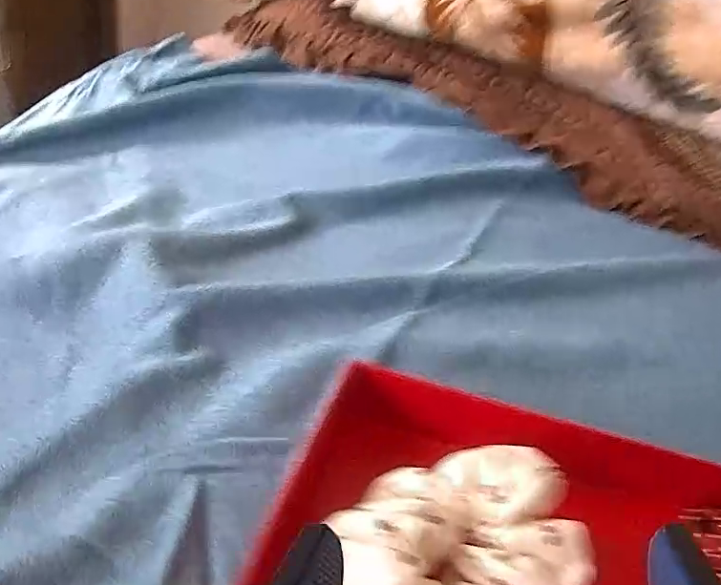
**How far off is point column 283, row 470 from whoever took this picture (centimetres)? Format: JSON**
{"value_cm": 23.7}

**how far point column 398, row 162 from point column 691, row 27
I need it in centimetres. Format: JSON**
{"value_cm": 26.2}

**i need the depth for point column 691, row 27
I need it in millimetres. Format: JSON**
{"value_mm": 384}

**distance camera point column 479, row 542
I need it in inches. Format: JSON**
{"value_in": 7.2}

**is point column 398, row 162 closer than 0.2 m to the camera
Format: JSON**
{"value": false}

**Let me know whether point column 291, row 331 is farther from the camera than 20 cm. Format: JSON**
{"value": true}

